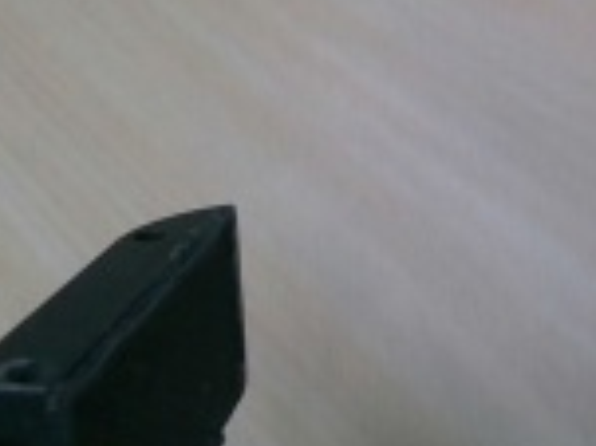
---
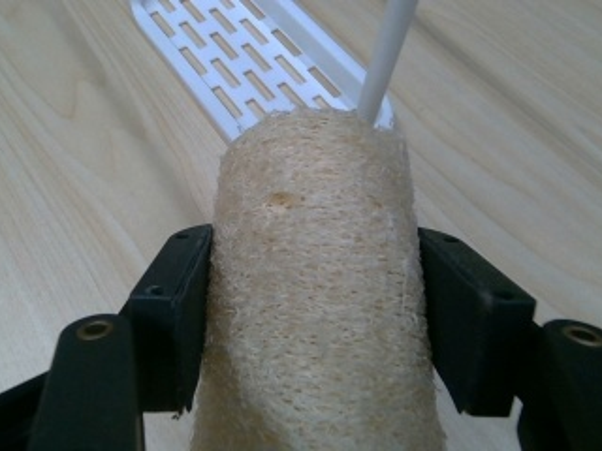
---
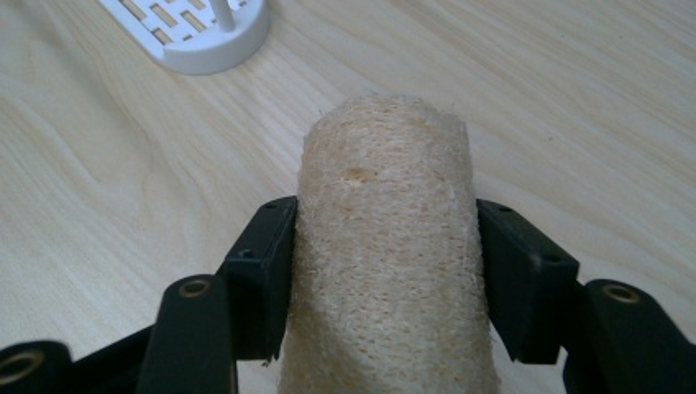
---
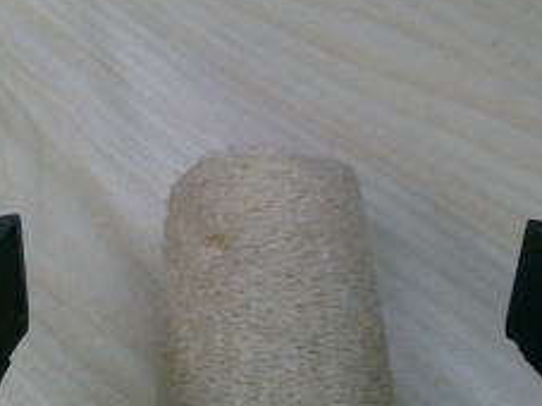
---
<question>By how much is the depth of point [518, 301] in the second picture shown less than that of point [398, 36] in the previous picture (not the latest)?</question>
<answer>123 millimeters.</answer>
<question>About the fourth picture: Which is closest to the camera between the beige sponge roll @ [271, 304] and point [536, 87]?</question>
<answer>The beige sponge roll @ [271, 304].</answer>
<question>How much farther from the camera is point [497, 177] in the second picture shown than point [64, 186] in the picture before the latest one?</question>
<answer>29 millimeters.</answer>
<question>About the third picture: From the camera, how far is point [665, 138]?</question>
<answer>Around 172 millimeters.</answer>
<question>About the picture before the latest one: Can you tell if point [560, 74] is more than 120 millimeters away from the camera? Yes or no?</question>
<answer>Yes.</answer>
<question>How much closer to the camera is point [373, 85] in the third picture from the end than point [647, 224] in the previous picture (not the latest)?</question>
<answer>26 millimeters.</answer>
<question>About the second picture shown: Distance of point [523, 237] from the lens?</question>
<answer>Around 174 millimeters.</answer>
